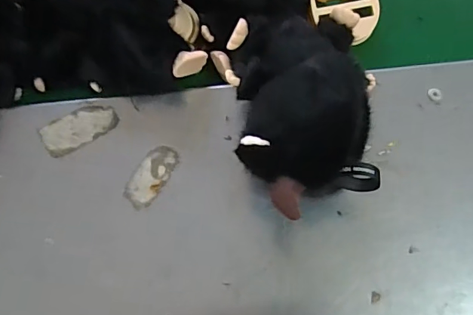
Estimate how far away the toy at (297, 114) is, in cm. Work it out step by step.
Opposite edges: (297, 16), (297, 219)
Physical size ≈ 12.4 cm
Size in pixels = 219 − 16 = 203 px
Focal length ≈ 460 px
Depth = focal length × physical size / size in pixels = 460 × 12.4 / 203 = 28.1 cm
